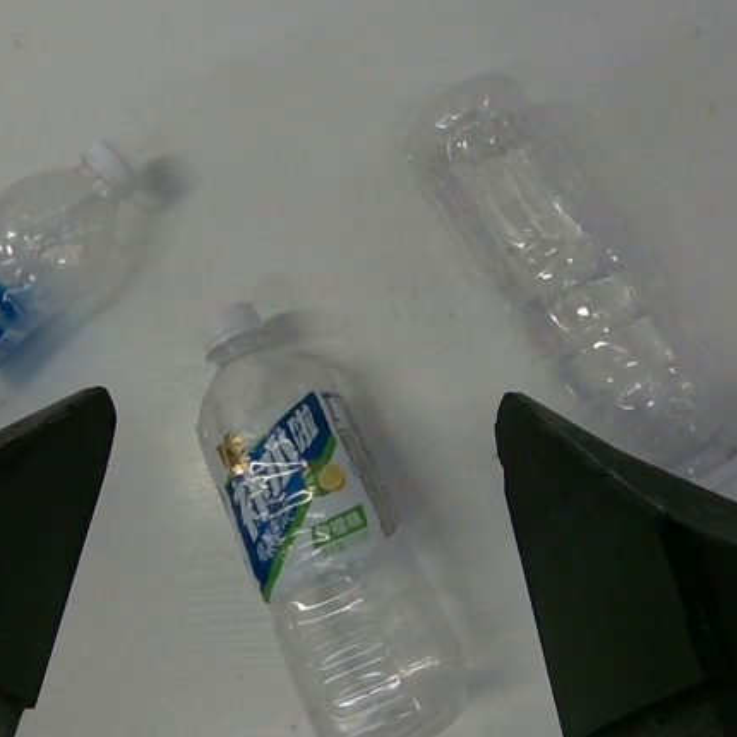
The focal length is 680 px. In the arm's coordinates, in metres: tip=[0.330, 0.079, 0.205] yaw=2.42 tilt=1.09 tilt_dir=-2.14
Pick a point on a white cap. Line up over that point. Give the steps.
White cap: at (103, 160)
Where the gripper would land: (423, 437)
Gap right in the picture ≈ -0.148 m
Gap up in the picture ≈ 0.135 m
Picture right, in the arm's axes = (cos(yaw), sin(yaw)) = (cos(2.42), sin(2.42)) = (-0.751, 0.661)
Picture up, in the arm's axes = (-sin(yaw), cos(yaw)) = (-0.661, -0.751)
Move = gap right × picture right + gap up × picture up = -0.148 × (-0.751, 0.661) + 0.135 × (-0.661, -0.751) = (0.022, -0.199) m
Target = tip + move = (0.330, 0.079) + (0.022, -0.199) = (0.352, -0.120) m
Distance to move = √(0.022² + (-0.199)²) = 0.200 m
Lined up already (within 0.02 m)? 0.200 ≥ 0.02, so no
